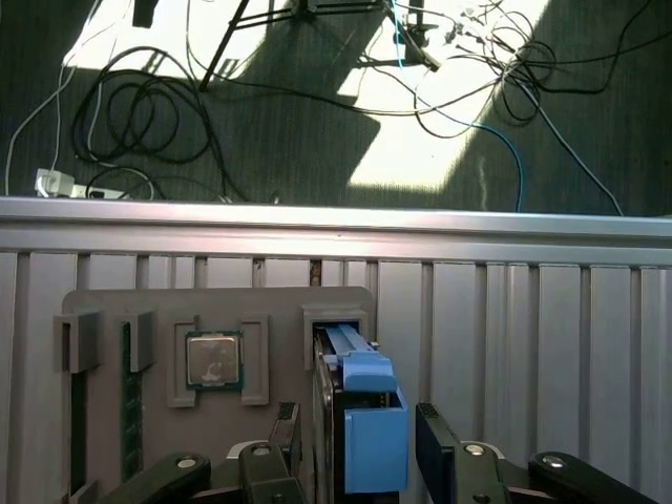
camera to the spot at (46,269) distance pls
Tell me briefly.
Roughly 28.1 cm from the viewpoint.
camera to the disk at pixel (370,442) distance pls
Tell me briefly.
Roughly 13.3 cm from the viewpoint.
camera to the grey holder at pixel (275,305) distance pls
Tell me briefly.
Roughly 28.1 cm from the viewpoint.
